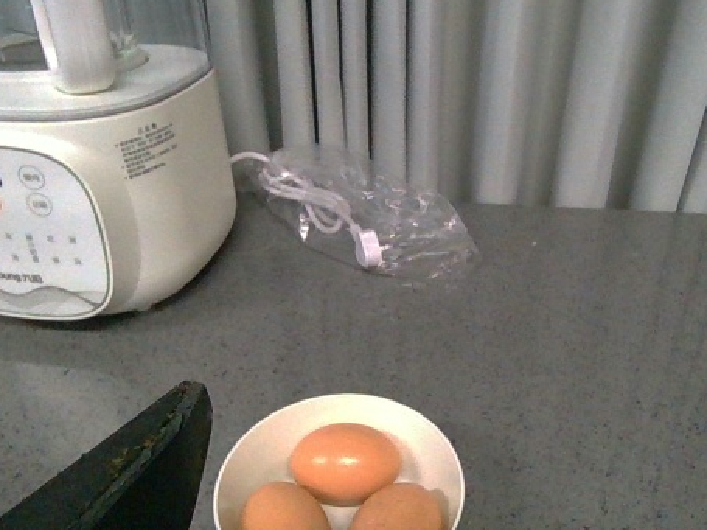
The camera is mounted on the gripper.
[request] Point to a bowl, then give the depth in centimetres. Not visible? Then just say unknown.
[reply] [236, 463], 31cm
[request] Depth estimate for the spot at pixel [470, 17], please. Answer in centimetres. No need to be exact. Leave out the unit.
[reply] 59
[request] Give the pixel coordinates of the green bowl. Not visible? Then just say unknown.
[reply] unknown
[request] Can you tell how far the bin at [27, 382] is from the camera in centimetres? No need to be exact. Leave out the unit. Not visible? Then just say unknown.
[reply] unknown
